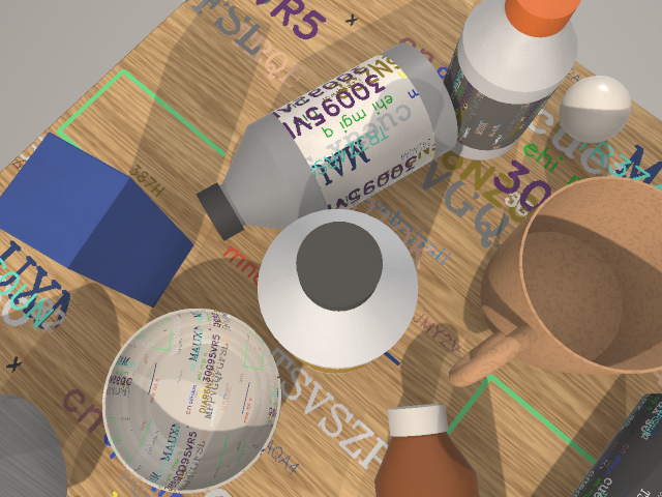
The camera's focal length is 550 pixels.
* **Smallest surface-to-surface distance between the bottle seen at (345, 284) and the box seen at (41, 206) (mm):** 62 millimeters
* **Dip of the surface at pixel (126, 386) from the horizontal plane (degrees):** 52 deg
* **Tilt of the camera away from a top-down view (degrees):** 14 deg
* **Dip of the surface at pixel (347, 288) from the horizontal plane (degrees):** 0 deg
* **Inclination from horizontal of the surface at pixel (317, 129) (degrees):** 0 deg
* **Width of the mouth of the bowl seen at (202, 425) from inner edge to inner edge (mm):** 89 millimeters
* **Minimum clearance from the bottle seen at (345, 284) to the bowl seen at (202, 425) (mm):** 8 millimeters
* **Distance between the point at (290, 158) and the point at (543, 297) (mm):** 171 millimeters
